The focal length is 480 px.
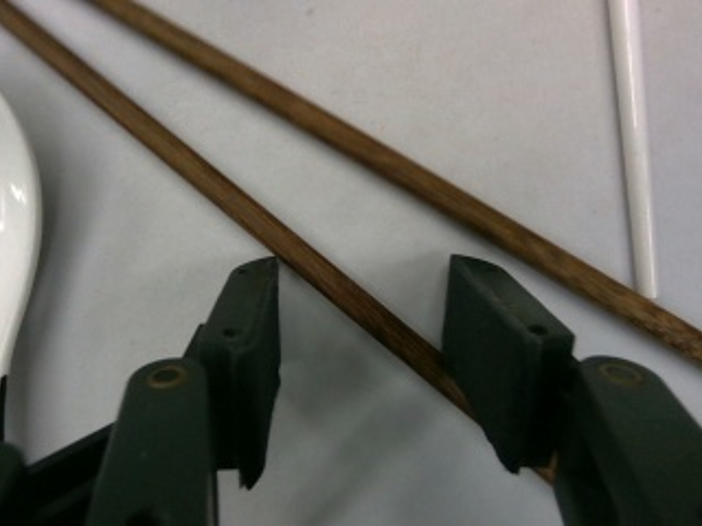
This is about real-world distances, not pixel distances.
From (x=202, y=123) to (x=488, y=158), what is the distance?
63 millimetres

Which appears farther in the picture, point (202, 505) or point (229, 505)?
point (229, 505)

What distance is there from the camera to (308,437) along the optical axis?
0.108m

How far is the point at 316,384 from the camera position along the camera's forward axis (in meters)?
0.107

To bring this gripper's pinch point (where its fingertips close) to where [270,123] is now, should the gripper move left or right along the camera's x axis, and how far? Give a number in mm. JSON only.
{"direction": "left", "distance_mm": 21}

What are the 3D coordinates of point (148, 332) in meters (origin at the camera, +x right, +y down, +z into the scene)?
(-0.045, 0.015, 0.104)

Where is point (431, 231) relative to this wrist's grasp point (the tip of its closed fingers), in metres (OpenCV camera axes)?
(0.014, -0.014, -0.006)

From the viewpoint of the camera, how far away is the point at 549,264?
10.8cm

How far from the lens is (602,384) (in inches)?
2.48

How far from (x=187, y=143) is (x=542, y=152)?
0.078 meters

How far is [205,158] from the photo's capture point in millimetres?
102

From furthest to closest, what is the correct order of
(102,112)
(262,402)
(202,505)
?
(102,112), (262,402), (202,505)

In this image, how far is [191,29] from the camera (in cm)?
10.0

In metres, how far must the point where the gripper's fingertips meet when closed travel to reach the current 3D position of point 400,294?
0.009

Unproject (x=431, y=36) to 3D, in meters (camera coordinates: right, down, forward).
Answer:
(0.017, -0.050, 0.104)

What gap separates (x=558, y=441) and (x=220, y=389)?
0.161 ft

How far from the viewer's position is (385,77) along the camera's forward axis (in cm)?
10.4

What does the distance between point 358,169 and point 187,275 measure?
0.146 feet

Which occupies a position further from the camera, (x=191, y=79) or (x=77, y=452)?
(x=191, y=79)

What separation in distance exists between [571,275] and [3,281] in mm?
124

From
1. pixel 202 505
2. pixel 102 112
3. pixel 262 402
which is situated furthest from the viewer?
pixel 102 112

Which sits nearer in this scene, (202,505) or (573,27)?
(202,505)

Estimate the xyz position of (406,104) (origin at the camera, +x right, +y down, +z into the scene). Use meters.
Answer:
(0.012, -0.035, 0.105)

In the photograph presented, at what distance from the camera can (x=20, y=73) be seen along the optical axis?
9.8 centimetres

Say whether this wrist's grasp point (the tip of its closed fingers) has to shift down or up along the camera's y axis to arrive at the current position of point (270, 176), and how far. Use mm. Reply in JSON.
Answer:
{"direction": "up", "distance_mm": 26}

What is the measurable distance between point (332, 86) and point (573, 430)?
3.13 inches

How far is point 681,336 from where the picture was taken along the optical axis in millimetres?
111
